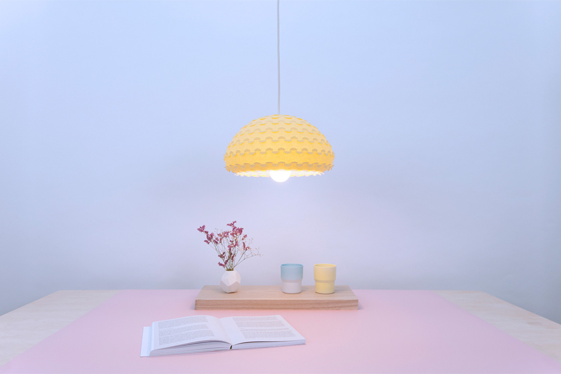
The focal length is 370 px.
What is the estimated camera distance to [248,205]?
2236 millimetres

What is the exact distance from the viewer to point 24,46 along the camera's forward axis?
2225 mm

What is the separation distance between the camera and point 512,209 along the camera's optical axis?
2.25 meters

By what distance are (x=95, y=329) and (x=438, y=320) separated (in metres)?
1.33

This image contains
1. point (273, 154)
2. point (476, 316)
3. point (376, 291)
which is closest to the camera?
point (273, 154)

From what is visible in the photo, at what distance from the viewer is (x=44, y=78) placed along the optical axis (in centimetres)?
222

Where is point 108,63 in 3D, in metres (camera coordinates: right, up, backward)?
(-1.03, 0.74, -2.24)

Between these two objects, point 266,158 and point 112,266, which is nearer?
point 266,158

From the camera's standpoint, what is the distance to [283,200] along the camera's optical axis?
224cm

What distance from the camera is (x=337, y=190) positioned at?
2.25m

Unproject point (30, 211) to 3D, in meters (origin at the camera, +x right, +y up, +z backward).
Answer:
(-1.48, -0.15, -2.21)

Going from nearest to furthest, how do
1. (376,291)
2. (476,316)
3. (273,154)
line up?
(273,154)
(476,316)
(376,291)

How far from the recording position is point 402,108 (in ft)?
7.44

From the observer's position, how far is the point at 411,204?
7.39 ft

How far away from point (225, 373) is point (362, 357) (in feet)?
1.37

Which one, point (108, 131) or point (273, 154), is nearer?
point (273, 154)

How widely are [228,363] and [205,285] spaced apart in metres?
1.09

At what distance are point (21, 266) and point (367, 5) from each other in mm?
2599

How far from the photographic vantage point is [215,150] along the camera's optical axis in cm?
225

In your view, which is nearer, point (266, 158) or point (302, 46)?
point (266, 158)

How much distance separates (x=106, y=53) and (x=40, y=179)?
841 mm

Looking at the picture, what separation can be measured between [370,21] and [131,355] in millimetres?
2150

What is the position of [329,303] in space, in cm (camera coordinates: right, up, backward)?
(22, -52, -167)
